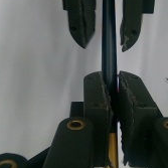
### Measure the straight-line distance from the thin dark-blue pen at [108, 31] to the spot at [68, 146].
approx. 5.6 centimetres

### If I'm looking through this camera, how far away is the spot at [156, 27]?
approx. 18.1 centimetres

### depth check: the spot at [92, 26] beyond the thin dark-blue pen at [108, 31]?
yes

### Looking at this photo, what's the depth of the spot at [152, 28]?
approx. 18.1 centimetres

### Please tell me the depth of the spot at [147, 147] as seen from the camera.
approx. 7.6 centimetres

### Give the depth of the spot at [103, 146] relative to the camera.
approx. 7.9 centimetres

